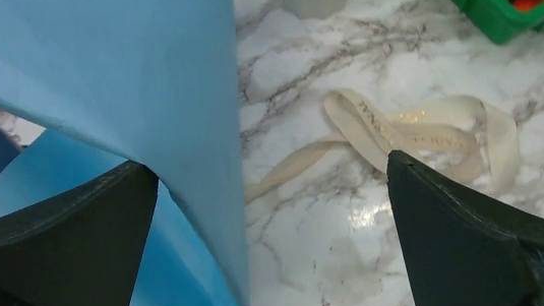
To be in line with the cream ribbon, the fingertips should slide 3.5 in to the right.
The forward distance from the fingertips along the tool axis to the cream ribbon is 5.4 in.
